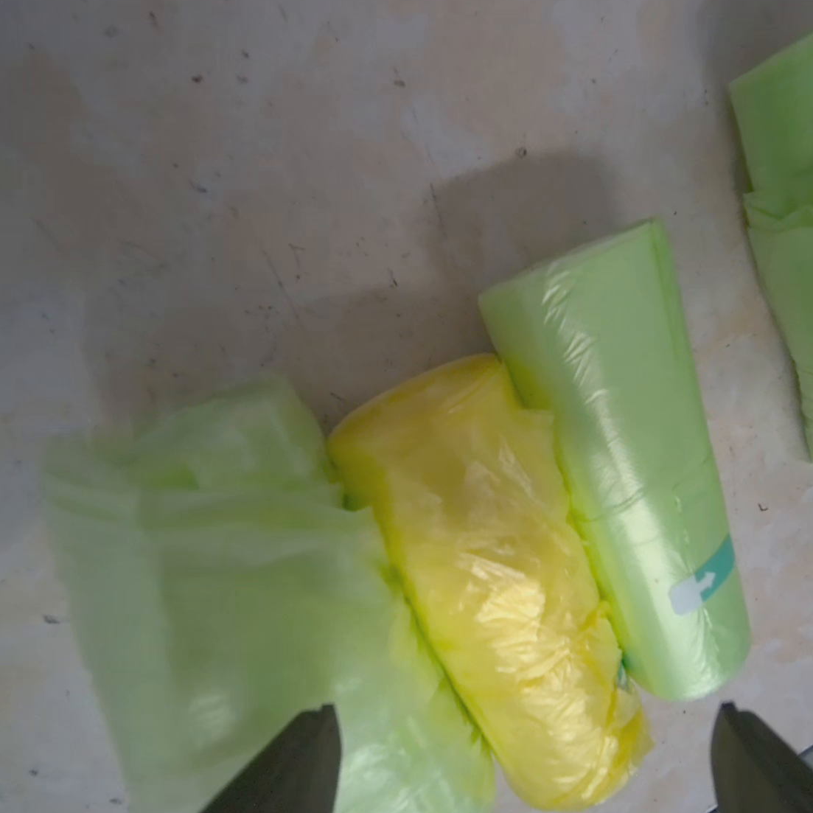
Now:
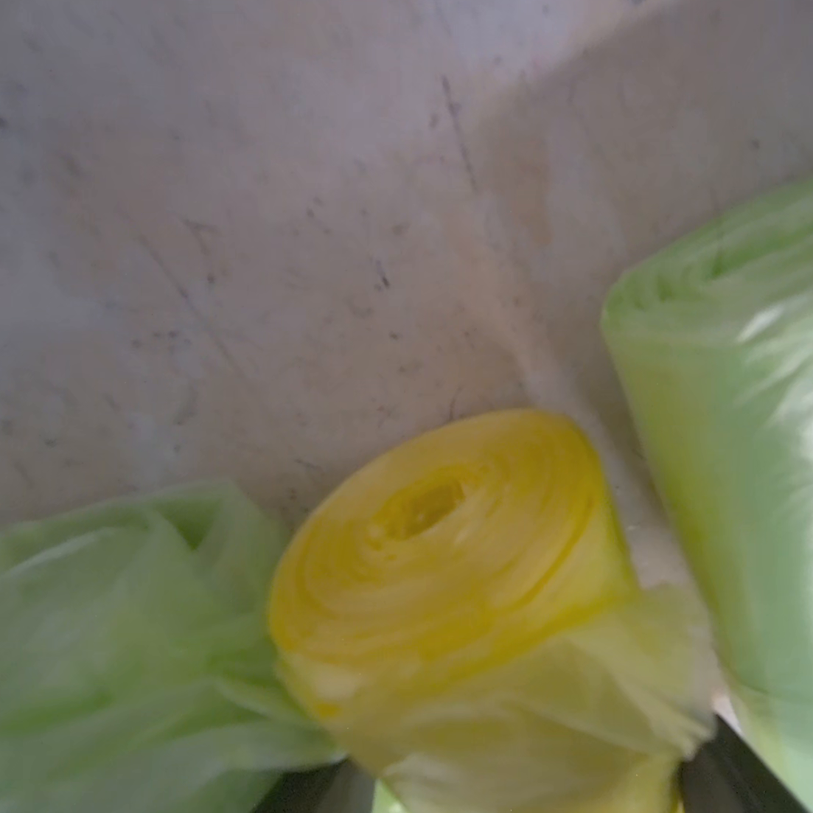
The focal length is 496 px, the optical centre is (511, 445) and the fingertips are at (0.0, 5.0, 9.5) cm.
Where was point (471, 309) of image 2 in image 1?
[442, 301]
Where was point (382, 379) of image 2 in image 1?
[389, 341]
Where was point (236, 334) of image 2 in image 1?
[306, 309]
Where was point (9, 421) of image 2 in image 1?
[154, 359]
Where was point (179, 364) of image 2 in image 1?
[269, 326]
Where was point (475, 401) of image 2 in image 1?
[443, 357]
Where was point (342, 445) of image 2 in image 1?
[361, 384]
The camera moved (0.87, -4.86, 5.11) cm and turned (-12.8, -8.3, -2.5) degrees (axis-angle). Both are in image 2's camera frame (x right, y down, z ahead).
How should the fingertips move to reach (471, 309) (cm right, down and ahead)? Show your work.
In image 1: (442, 301)
Lens distortion: small
With the camera's turn undone = (442, 301) rotated by (12.8, 8.3, 2.5) degrees = (521, 170)
Disparity in y = 170 - 309 = -139 px
Pixels from centre = 170 - 445 = -275 px
Depth = (focal length * move down - pixels from centre * move ahead) / disparity = (496 * (-4.86) - (-275) * 5.11) / (-139) = (-2410.56 - (-1405.25)) / (-139) = -1005.31 / (-139) = 7.2 cm
Right of the camera ~ -0.6 cm
Down from the camera ~ -1.8 cm
Offset = (right, down, depth) - fingertips = (-0.6, -1.8, 7.2) - (0.0, 5.0, 9.5) = (-0.6, -6.8, -2.3) cm
Is that point where the fingertips would close? no
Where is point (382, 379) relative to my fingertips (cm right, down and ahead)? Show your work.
In image 1: (389, 341)
Lens distortion: small
With the camera's turn undone = (389, 341) rotated by (12.8, 8.3, 2.5) degrees = (464, 218)
Disparity in y = 218 - 379 = -161 px
Pixels from centre = 218 - 445 = -227 px
Depth = (focal length * move down - pixels from centre * move ahead) / disparity = (496 * (-4.86) - (-227) * 5.11) / (-161) = (-2410.56 - (-1159.97)) / (-161) = -1250.59 / (-161) = 7.8 cm
Right of the camera = (x - centre x) * depth / focal length = (382 - 511) * 7.8 / 496 = -2.0 cm
Down from the camera = (y - centre y) * depth / focal length = (379 - 445) * 7.8 / 496 = -1.0 cm
Offset = (right, down, depth) - fingertips = (-2.0, -1.0, 7.8) - (0.0, 5.0, 9.5) = (-2.0, -6.0, -1.7) cm
Is that point where the fingertips would close? no
